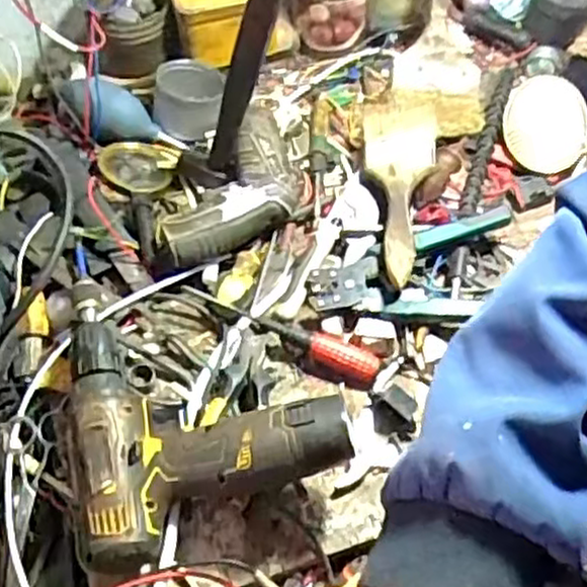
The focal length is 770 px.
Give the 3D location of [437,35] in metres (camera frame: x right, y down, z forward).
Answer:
(0.141, -0.252, 0.769)

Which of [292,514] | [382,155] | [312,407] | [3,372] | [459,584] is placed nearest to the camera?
[459,584]

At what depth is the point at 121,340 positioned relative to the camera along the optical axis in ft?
2.056

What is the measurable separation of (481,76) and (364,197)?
207mm

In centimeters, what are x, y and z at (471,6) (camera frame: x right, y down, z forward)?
(20.1, -32.4, 88.9)

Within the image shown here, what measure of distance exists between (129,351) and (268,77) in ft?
1.197

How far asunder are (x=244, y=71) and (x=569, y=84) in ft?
1.135

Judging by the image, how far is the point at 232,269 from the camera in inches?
26.06

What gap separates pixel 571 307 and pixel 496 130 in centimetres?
43.6

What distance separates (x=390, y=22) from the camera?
2.815 ft

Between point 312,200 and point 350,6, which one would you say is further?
point 350,6

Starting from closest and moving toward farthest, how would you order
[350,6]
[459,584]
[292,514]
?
1. [459,584]
2. [292,514]
3. [350,6]

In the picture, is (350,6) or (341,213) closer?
(341,213)

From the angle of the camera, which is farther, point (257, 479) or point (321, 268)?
point (321, 268)

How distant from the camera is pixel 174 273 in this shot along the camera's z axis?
0.632 metres

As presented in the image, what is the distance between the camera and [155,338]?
0.627 metres

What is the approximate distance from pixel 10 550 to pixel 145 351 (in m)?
0.180

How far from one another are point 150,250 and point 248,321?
12.5cm

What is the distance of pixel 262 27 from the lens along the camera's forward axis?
22.19 inches

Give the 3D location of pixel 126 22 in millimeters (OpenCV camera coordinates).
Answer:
(-169, -273, 786)

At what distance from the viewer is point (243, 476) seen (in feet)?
1.625

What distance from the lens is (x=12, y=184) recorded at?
0.725 m

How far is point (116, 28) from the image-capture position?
2.586ft
